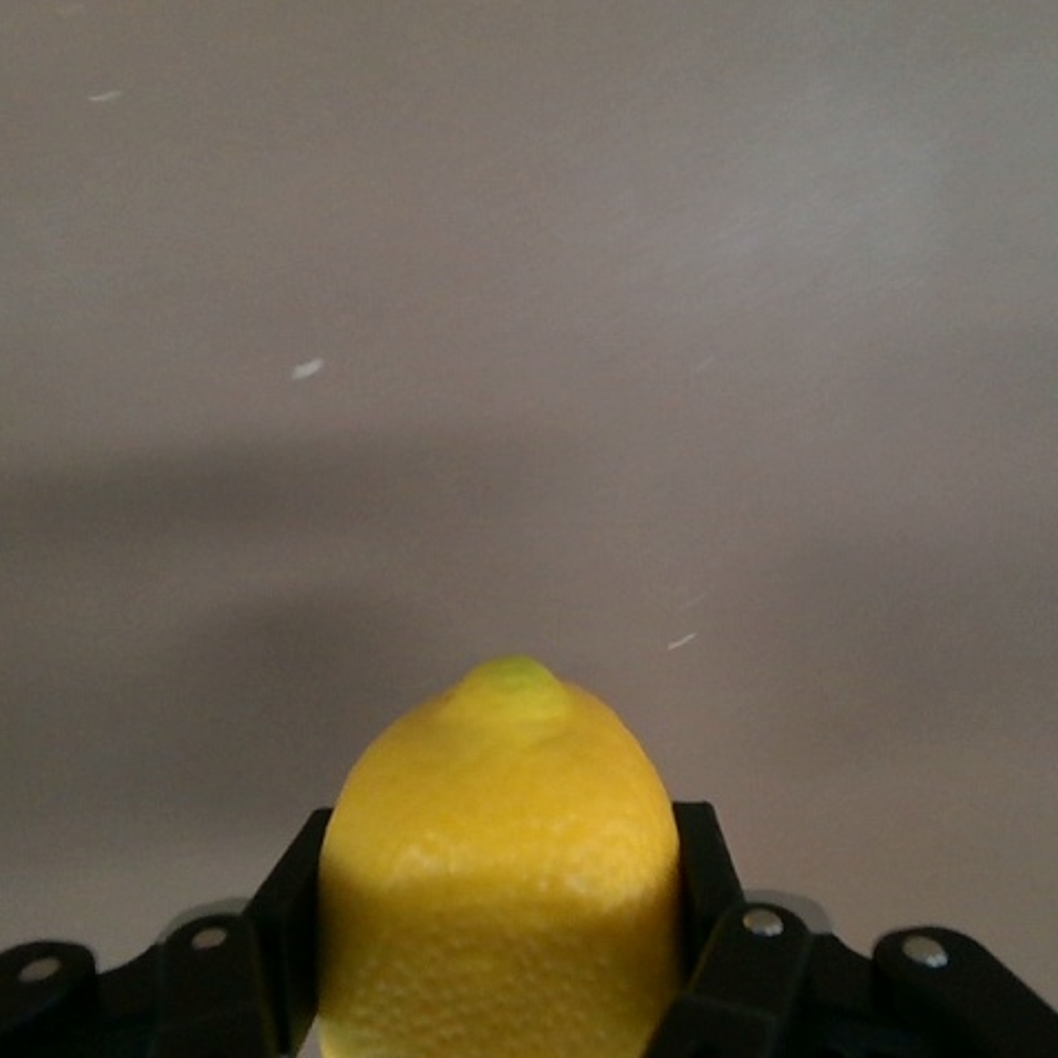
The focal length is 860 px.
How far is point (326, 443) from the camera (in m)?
0.291
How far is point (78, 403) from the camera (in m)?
0.285
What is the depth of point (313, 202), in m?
0.274
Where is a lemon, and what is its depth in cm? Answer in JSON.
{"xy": [501, 848], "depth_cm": 13.0}
